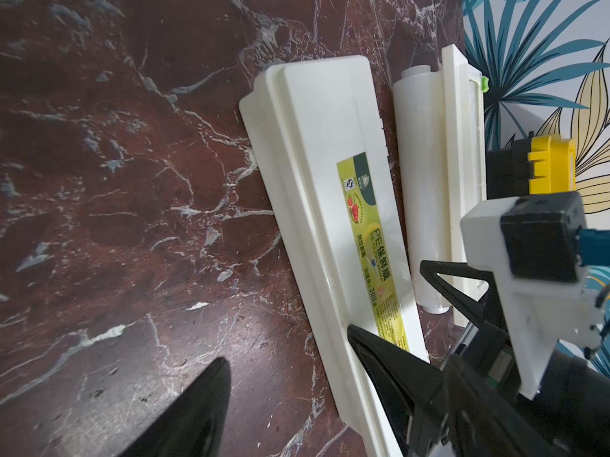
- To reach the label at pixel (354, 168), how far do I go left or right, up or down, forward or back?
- 1.4 centimetres to the right, 2.5 centimetres up and 12.9 centimetres forward from the fingertips.
